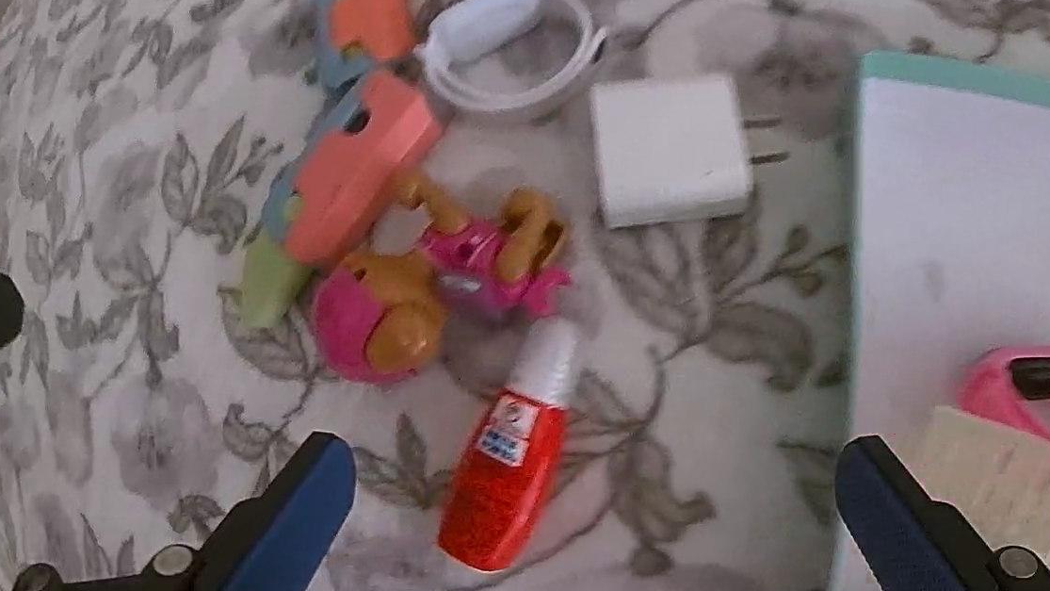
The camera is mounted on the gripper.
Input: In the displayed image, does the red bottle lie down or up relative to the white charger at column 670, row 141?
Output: down
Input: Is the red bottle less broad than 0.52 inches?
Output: no
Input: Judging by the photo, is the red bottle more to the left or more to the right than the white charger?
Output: left
